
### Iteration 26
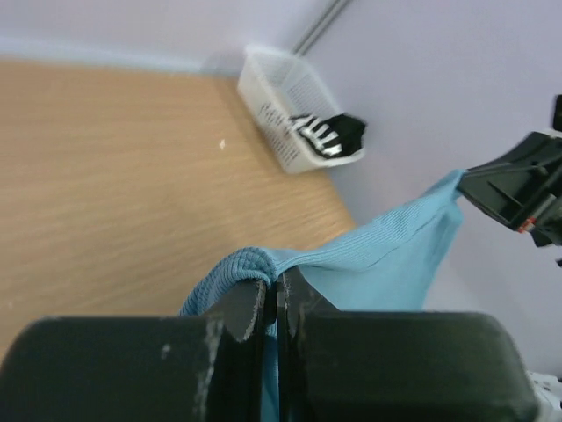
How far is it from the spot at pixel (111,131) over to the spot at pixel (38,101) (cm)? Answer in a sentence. The straight-line distance between the spot at pixel (111,131) and the spot at pixel (38,101) is 10.5 cm.

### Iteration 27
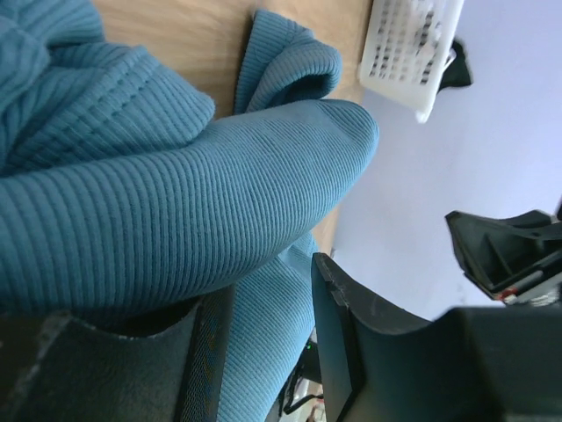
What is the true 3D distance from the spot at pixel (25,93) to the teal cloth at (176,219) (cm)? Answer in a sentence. The vector from the spot at pixel (25,93) to the teal cloth at (176,219) has a length of 4.1 cm.

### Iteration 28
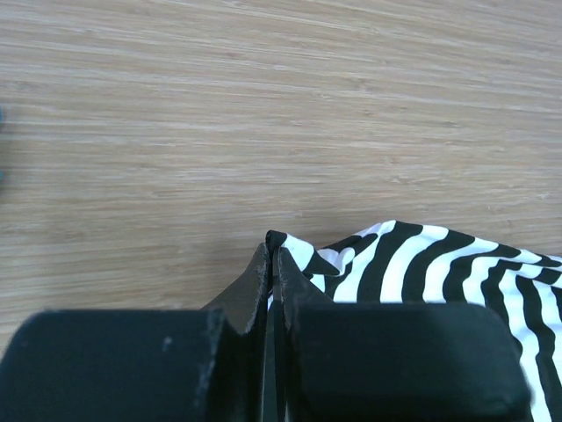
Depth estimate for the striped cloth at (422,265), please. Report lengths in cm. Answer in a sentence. In this image, the depth of the striped cloth at (422,265) is roughly 26.1 cm.
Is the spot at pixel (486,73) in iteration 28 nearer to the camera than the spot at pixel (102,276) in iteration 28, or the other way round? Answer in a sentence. Checking the spot at pixel (102,276) in iteration 28 against the spot at pixel (486,73) in iteration 28, the one with less depth is the spot at pixel (102,276) in iteration 28.
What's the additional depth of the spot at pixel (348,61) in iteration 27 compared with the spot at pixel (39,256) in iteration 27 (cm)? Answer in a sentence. From the camera, the spot at pixel (348,61) in iteration 27 is more distant than the spot at pixel (39,256) in iteration 27 by 31.3 cm.
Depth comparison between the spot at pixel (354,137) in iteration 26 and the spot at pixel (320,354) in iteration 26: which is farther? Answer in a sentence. Depth comparison of the spot at pixel (354,137) in iteration 26 and the spot at pixel (320,354) in iteration 26: the farther is the spot at pixel (354,137) in iteration 26.
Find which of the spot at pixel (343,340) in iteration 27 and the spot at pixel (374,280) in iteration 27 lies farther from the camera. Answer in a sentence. Of the pair the spot at pixel (343,340) in iteration 27 and the spot at pixel (374,280) in iteration 27, the one farther out is the spot at pixel (374,280) in iteration 27.
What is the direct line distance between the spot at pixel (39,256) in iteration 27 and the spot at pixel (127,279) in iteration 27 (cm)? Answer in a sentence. The Euclidean distance from the spot at pixel (39,256) in iteration 27 to the spot at pixel (127,279) in iteration 27 measures 1.7 cm.
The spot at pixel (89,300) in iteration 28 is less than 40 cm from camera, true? yes
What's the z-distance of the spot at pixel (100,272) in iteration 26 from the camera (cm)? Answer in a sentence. The z-distance from the camera to the spot at pixel (100,272) in iteration 26 is 45.9 cm.
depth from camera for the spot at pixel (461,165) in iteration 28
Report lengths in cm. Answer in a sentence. The spot at pixel (461,165) in iteration 28 sits 29.4 cm from the camera.
